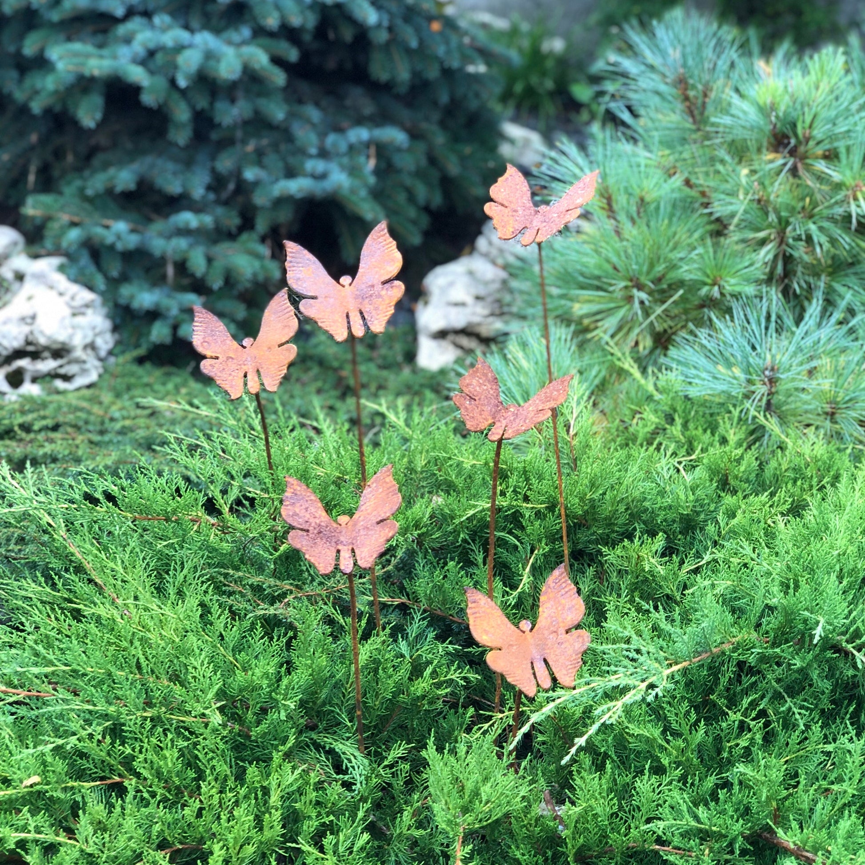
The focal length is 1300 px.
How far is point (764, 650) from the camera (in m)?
0.947
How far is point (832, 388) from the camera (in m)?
1.311
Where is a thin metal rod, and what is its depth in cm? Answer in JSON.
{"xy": [553, 417], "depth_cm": 99.8}
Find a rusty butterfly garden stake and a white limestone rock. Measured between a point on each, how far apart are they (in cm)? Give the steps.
Rusty butterfly garden stake: pixel (352, 312), depth: about 90.9 cm
White limestone rock: pixel (463, 302), depth: about 188.0 cm
Offset in the image plane: about 14.5 cm
Depth offset = 188.0 - 90.9 = 97.1 cm
Straight-line distance = sqrt(offset in the image plane^2 + depth offset^2) = sqrt(14.5^2 + 97.1^2) = 98.2 cm
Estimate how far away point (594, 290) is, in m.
1.545
